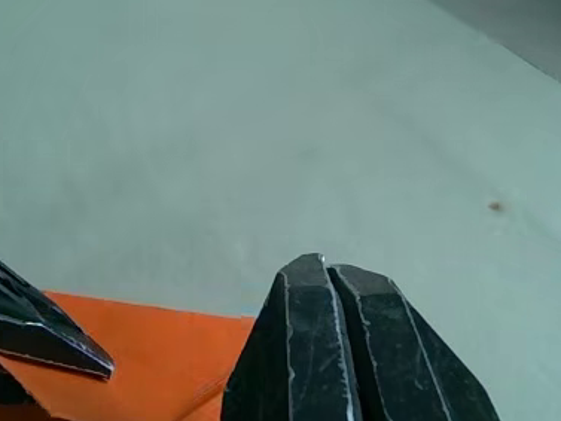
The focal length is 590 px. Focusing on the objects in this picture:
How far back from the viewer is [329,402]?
61 millimetres

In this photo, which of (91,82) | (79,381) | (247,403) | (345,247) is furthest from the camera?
(91,82)

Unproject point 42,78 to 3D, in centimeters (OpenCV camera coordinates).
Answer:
(-7.8, -4.3, 19.1)

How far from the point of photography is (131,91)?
0.622 feet

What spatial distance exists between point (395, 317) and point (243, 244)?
0.282 ft

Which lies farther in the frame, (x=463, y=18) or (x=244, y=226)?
(x=463, y=18)

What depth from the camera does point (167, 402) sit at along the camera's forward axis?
0.123m

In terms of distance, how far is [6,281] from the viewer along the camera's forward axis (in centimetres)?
11.3

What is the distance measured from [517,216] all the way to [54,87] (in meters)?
0.149

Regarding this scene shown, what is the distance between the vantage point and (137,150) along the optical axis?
0.175 m

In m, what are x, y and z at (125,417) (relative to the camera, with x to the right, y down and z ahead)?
(-0.031, 0.041, 0.117)

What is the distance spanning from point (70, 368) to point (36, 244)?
49 mm

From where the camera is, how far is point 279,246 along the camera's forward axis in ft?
0.515

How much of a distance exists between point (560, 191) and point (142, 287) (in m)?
0.124

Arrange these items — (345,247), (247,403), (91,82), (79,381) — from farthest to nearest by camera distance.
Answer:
(91,82)
(345,247)
(79,381)
(247,403)

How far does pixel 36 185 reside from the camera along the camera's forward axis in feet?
0.542

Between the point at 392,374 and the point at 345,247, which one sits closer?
the point at 392,374

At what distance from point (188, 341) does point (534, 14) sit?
186 mm

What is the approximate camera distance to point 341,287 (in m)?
0.083

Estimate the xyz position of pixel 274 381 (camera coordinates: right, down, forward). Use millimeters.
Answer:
(-1, 19, 64)

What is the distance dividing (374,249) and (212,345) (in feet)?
0.171

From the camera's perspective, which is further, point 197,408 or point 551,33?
point 551,33

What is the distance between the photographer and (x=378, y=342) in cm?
7.0
